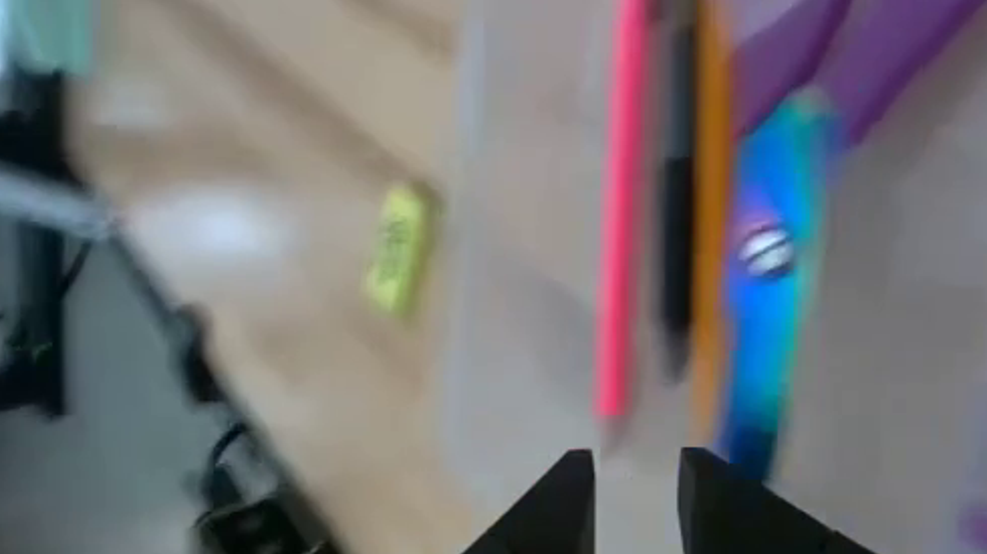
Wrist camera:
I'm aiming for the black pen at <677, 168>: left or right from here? right
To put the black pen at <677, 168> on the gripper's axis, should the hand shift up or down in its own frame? up
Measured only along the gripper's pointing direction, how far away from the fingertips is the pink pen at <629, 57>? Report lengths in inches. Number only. 3.2
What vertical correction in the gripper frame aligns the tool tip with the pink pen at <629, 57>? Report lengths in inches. 2.7 up
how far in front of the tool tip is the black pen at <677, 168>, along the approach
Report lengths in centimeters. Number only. 6.7
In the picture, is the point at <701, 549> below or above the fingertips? below
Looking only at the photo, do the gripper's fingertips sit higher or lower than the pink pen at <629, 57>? lower
